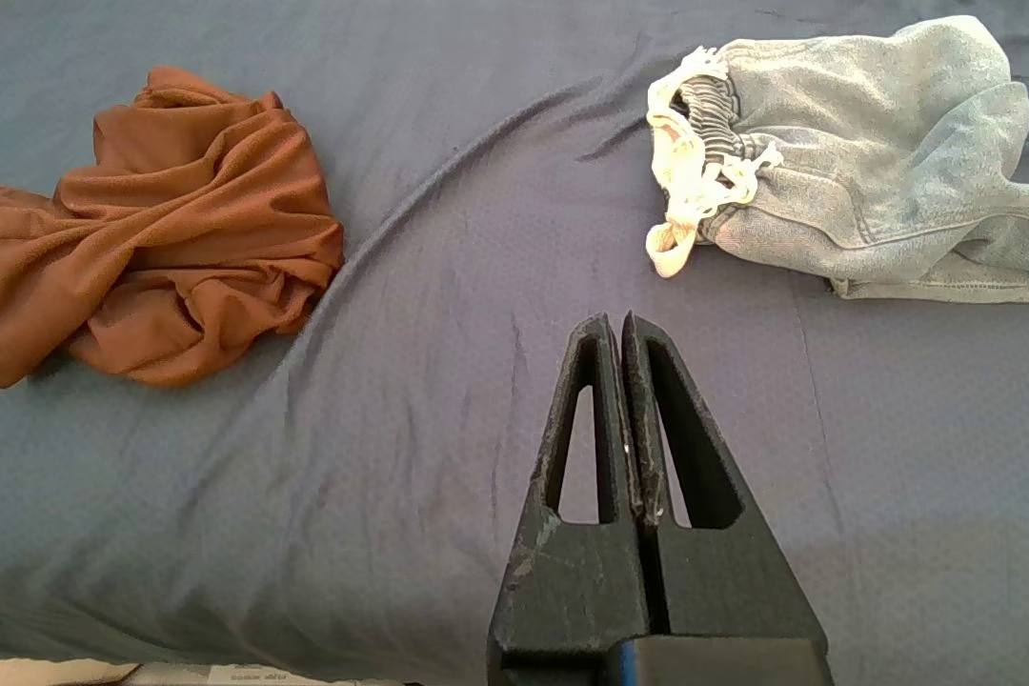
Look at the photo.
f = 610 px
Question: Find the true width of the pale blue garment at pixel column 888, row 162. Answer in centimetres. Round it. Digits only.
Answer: 20

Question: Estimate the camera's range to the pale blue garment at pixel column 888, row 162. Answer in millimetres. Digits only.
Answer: 355

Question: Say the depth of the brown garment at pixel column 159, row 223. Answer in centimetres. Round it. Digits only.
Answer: 38

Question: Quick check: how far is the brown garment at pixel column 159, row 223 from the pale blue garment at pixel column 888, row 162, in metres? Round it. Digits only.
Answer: 0.45

